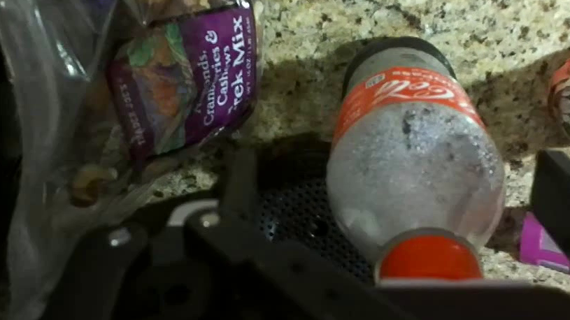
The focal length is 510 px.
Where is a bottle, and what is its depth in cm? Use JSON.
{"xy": [415, 167], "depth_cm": 17.6}
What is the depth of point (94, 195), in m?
0.246
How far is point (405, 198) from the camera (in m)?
0.171
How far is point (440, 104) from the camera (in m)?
0.200
